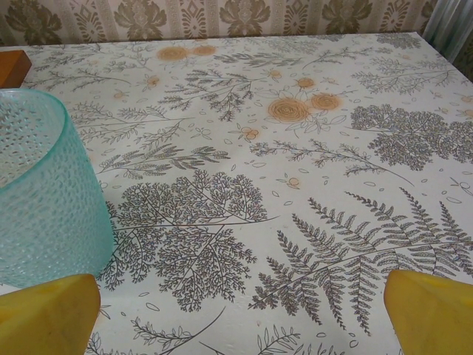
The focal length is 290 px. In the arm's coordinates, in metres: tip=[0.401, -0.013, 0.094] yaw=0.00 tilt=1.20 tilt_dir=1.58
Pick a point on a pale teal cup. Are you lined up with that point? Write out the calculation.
Pale teal cup: at (43, 192)
Going straight down, the gripper lands at: (243, 348)
Error right in the picture ≈ -0.074 m
Error up in the picture ≈ 0.033 m
Picture right, in the arm's axes = (cos(yaw), sin(yaw)) = (cos(0.00), sin(0.00)) = (1.000, 0.000)
Picture up, in the arm's axes = (-sin(yaw), cos(yaw)) = (0.000, 1.000)
Move = error right × picture right + error up × picture up = -0.074 × (1.000, 0.000) + 0.033 × (0.000, 1.000) = (-0.074, 0.033) m
Target = tip + move = (0.401, -0.013) + (-0.074, 0.033) = (0.327, 0.020) m
Distance to move = √((-0.074)² + 0.033²) = 0.081 m
Lined up (within 0.02 m)? 0.081 ≥ 0.02, so no
